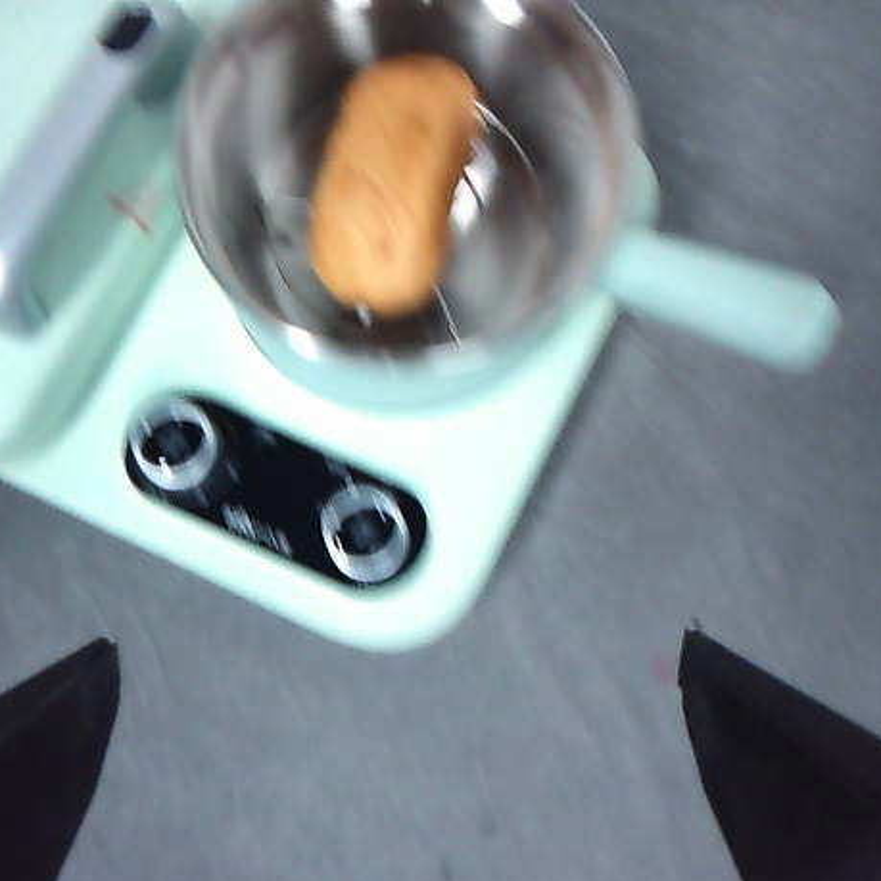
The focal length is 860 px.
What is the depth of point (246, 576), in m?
0.354
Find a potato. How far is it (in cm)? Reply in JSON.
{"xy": [384, 179], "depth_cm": 28.7}
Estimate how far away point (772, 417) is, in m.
0.418
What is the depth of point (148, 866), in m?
0.386
